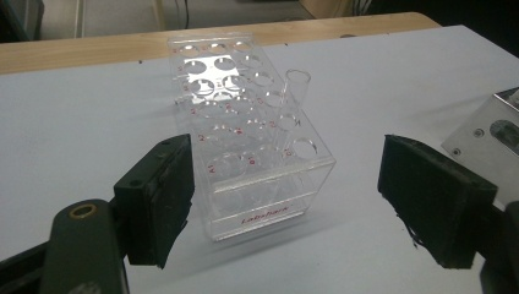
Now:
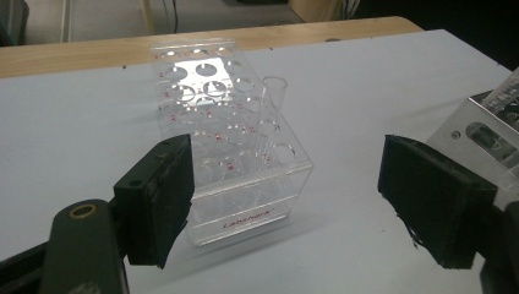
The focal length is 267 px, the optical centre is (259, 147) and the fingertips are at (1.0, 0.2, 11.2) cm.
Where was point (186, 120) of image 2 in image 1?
[205, 114]
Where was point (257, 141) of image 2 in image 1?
[278, 136]
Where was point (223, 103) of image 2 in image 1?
[242, 97]
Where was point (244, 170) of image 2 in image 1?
[265, 165]
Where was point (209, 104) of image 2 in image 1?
[227, 99]
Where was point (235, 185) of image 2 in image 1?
[255, 180]
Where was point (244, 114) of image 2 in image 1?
[263, 109]
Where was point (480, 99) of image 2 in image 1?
[507, 96]
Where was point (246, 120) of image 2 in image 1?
[265, 115]
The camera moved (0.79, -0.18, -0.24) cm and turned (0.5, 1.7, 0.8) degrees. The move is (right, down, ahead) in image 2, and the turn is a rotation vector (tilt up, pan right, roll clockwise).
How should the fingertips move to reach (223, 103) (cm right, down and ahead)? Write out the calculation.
In image 1: (242, 97)
Lens distortion: small
Without the rotation = (242, 97) rotated by (-0.5, -1.7, -0.8) degrees = (233, 100)
Shift in x = 233 - 223 = 10 px
Pixels from centre = 233 - 259 = -26 px
Depth = (focal length * move right - pixels from centre * move ahead) / shift = (267 * 0.79 - (-26) * (-0.24)) / 10 = (210.93 - 6.24) / 10 = 204.69 / 10 = 20.5 cm
Right of the camera = (x - centre x) * depth / focal length = (223 - 259) * 20.5 / 267 = -2.8 cm
Down from the camera = (y - centre y) * depth / focal length = (103 - 147) * 20.5 / 267 = -3.4 cm
Offset = (right, down, depth) - fingertips = (-2.8, -3.4, 20.5) - (1.0, 0.2, 11.2) = (-3.8, -3.6, 9.3) cm
Would closing now pinch that exact spot? no
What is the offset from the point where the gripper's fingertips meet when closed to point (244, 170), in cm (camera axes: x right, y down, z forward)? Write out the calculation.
In image 1: (265, 165)
Lens distortion: small
Without the rotation = (265, 165) rotated by (-0.5, -1.7, -0.8) degrees = (257, 167)
Shift in x = 257 - 244 = 13 px
Pixels from centre = 257 - 259 = -2 px
Depth = (focal length * move right - pixels from centre * move ahead) / shift = (267 * 0.79 - (-2) * (-0.24)) / 13 = (210.93 - 0.48) / 13 = 210.45 / 13 = 16.2 cm
Right of the camera = (x - centre x) * depth / focal length = (244 - 259) * 16.2 / 267 = -0.9 cm
Down from the camera = (y - centre y) * depth / focal length = (170 - 147) * 16.2 / 267 = 1.4 cm
Offset = (right, down, depth) - fingertips = (-0.9, 1.4, 16.2) - (1.0, 0.2, 11.2) = (-1.9, 1.2, 5.0) cm
Would closing now pinch that exact spot? no
